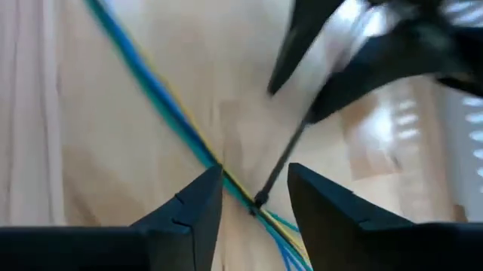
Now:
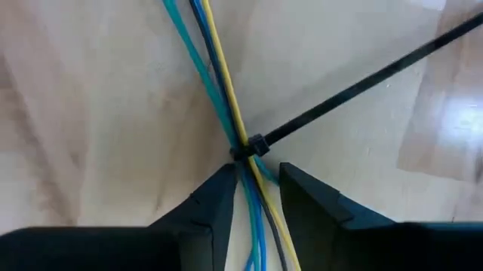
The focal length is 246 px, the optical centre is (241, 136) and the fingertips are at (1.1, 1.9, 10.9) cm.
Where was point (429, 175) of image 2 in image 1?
[373, 176]
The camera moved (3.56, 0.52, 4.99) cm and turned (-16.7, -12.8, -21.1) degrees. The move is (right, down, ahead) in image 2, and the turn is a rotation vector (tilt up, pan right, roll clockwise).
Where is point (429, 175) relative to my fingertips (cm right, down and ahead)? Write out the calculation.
Same point in image 1: (373, 176)
Lens distortion: small
With the camera's turn undone = (373, 176) rotated by (16.7, 12.8, 21.1) degrees = (433, 167)
Parallax in y = 167 - 175 = -8 px, too small to triangulate
Estimated depth ≈ 11.9 cm
Right of the camera = (x - centre x) · depth / focal length = (429 - 241) · 11.9 / 246 = 9.1 cm
Down from the camera = (y - centre y) · depth / focal length = (175 - 136) · 11.9 / 246 = 1.9 cm
Offset = (right, down, depth) - fingertips = (9.1, 1.9, 11.9) - (1.1, 1.9, 10.9) = (8.0, 0.0, 1.0) cm
Would the fingertips close on that exact spot? no
